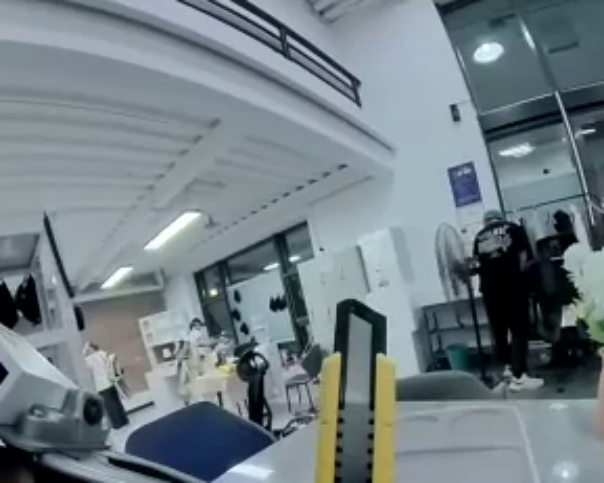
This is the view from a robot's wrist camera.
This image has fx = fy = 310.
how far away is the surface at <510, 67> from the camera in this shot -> ~10.4 feet
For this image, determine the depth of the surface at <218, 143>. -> ~8.9 feet
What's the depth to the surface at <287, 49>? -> ~9.8 feet
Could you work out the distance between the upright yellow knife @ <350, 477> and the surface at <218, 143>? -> ~9.4 feet
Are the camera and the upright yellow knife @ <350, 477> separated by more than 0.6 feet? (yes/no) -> no
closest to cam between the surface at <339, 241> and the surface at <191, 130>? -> the surface at <191, 130>
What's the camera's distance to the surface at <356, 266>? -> ~11.9 feet
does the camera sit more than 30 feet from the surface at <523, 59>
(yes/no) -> no
